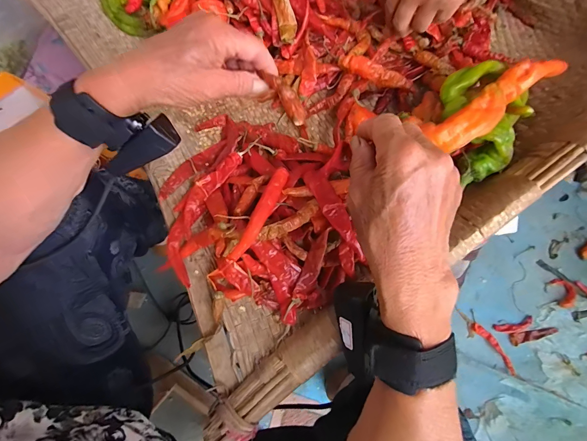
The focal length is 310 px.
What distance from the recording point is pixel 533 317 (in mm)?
713

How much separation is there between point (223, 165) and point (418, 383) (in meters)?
0.265

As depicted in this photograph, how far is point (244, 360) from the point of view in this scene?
298 mm

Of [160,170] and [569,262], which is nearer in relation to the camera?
[160,170]

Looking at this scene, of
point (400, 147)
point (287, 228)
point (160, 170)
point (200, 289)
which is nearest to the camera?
point (400, 147)

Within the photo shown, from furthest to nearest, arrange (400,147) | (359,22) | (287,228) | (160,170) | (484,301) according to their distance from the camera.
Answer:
(484,301) > (359,22) > (160,170) > (287,228) > (400,147)

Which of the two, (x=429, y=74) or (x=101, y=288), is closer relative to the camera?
(x=101, y=288)

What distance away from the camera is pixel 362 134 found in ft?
0.810

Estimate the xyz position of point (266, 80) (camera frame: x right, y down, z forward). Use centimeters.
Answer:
(-2.5, -12.8, 28.8)

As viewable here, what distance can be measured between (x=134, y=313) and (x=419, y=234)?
0.719 metres

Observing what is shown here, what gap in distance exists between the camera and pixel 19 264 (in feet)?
0.936

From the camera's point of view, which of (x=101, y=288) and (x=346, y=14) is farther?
(x=346, y=14)

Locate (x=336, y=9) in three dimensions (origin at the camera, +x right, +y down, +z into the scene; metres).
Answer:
(0.056, -0.274, 0.412)

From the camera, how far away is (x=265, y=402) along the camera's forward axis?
271mm

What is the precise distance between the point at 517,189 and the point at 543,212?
2.084ft

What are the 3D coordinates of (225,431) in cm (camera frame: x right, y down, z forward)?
(-5.9, 18.1, 26.7)

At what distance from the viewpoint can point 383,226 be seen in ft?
0.658

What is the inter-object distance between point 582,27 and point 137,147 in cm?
56.2

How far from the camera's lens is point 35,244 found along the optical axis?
28.7 centimetres

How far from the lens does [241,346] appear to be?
30.3 centimetres

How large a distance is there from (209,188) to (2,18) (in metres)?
0.667

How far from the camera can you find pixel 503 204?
0.280 meters

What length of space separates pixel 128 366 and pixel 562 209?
0.967 metres
